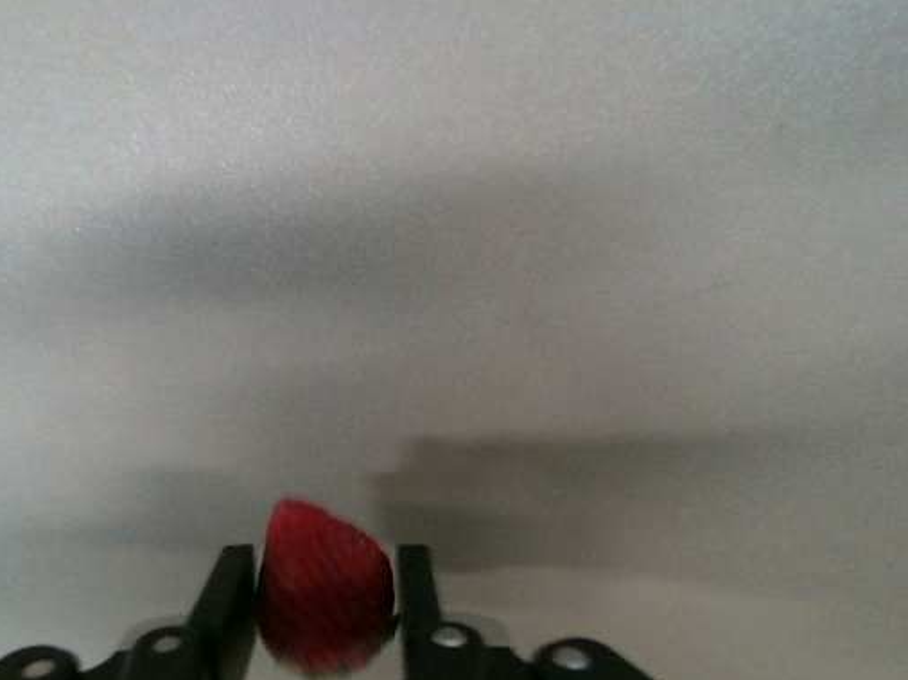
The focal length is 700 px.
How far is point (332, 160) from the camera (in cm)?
16.3
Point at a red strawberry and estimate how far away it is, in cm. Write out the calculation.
Position in the image: (323, 578)
Edge pixels: (317, 677), (333, 517)
Apparent span = √((333 − 317)² + (677 − 517)²) = 161 px
Actual span ≈ 3.3 cm
Depth = focal length × actual span ÷ apparent span = 700 × 3.3 ÷ 161 = 14.3 cm
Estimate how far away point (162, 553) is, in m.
0.216
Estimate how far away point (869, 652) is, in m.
0.156
